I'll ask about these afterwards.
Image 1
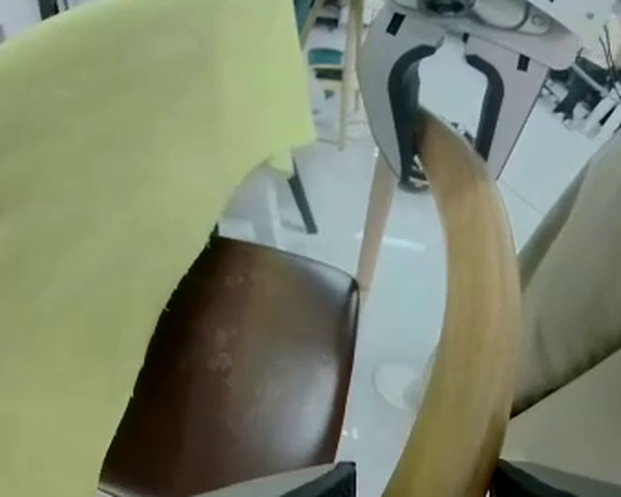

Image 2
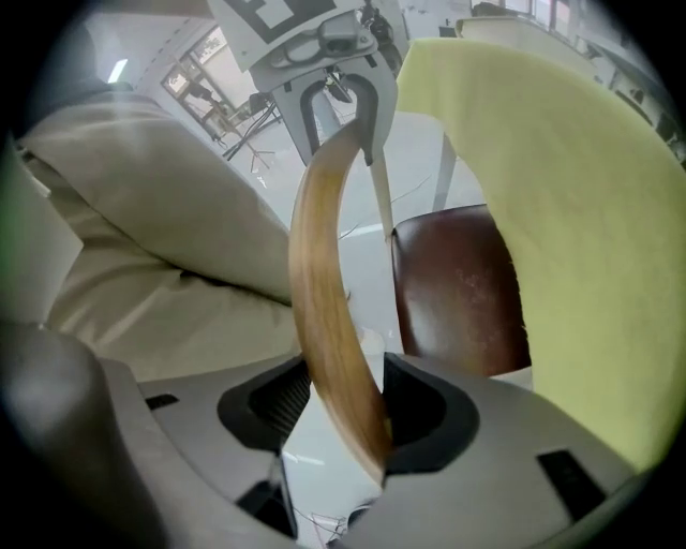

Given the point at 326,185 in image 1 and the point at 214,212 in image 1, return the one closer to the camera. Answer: point at 214,212 in image 1
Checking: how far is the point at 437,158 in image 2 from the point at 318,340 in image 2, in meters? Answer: 1.4
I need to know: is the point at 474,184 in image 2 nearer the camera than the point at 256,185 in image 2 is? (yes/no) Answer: Yes
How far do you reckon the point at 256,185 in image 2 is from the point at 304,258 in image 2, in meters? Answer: 2.0
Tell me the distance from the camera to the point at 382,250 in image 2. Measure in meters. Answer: 0.9
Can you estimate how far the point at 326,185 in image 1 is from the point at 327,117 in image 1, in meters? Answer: 0.7
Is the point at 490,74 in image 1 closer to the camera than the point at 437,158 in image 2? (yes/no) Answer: Yes
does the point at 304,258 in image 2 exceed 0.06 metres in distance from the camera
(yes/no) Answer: Yes
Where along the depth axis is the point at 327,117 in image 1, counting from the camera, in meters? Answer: 1.7
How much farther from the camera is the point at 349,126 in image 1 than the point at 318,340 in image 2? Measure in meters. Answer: 1.6
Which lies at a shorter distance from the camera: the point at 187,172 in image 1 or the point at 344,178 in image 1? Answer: point at 187,172 in image 1
